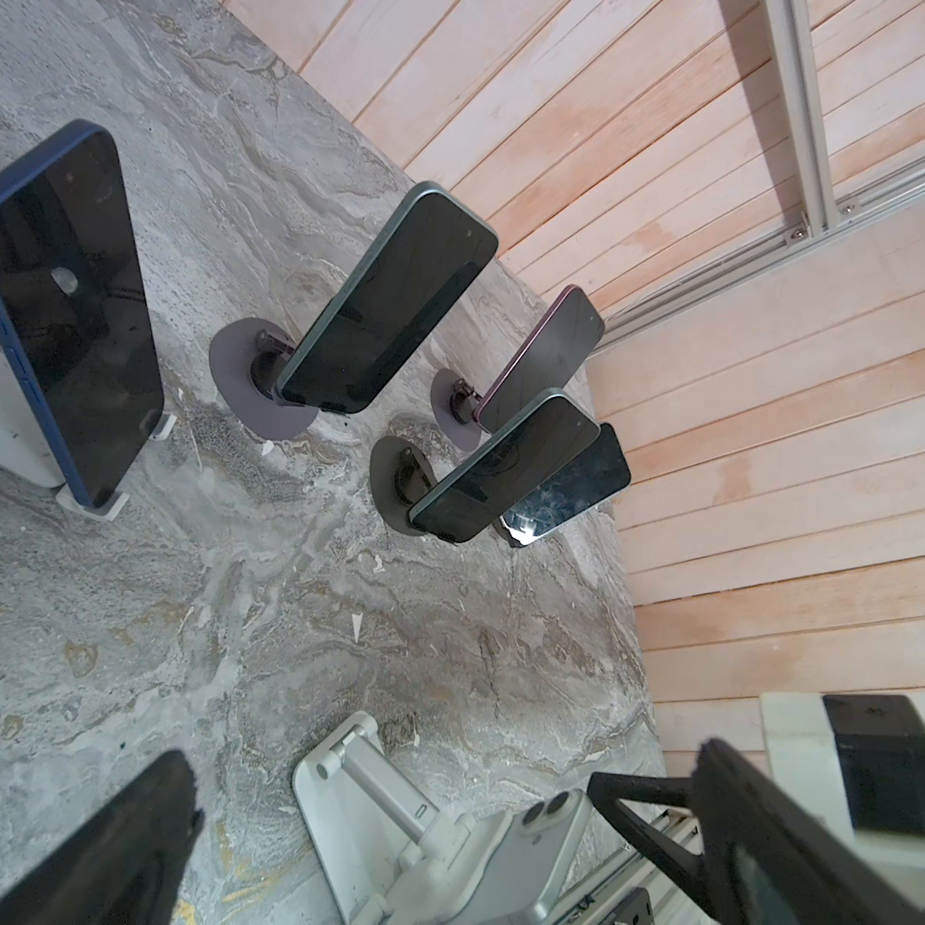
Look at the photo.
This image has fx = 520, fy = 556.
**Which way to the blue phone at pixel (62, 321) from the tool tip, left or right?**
left

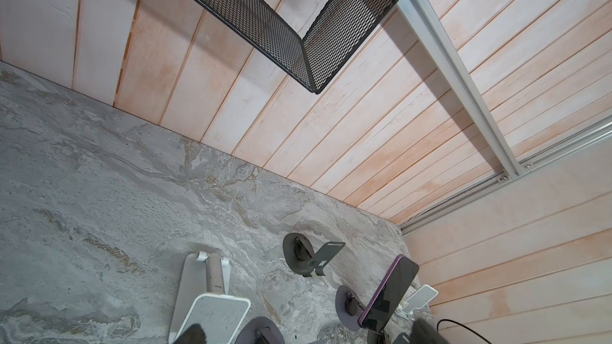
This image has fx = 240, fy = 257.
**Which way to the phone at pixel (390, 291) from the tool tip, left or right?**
right

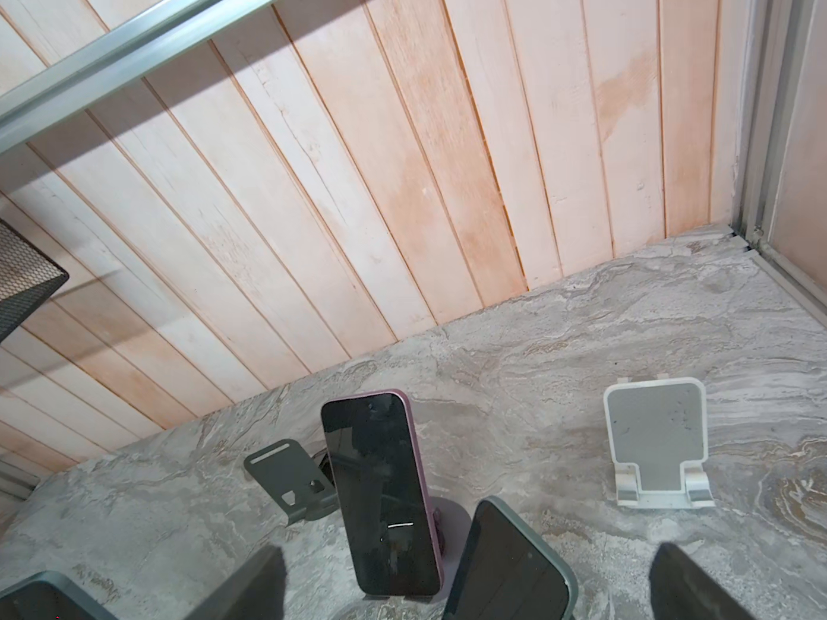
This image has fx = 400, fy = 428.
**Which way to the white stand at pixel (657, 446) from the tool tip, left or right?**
right

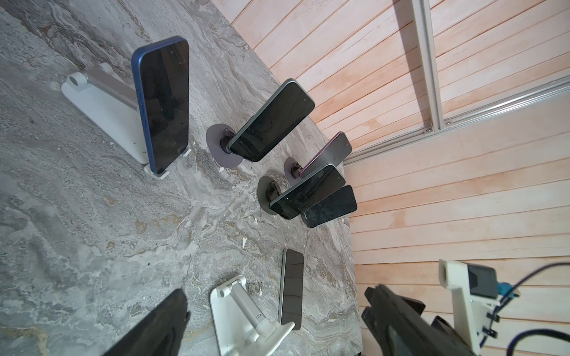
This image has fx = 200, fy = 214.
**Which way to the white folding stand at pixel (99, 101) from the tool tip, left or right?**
left

